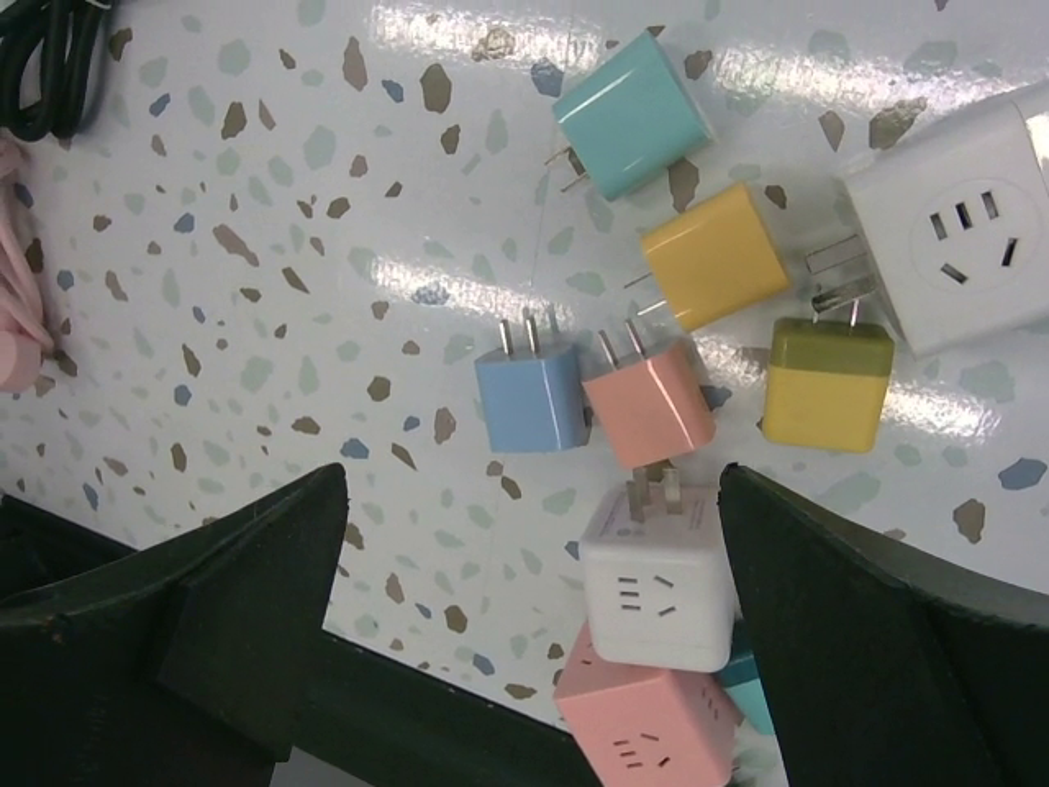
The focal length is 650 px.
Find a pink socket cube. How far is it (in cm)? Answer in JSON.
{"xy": [648, 722], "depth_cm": 27.1}
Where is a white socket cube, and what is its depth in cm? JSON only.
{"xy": [656, 574], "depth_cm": 24.7}
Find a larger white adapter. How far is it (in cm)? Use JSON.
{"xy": [959, 222], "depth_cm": 17.4}
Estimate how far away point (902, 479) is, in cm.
26.0
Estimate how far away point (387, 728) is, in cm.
41.3
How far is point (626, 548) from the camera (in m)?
0.250
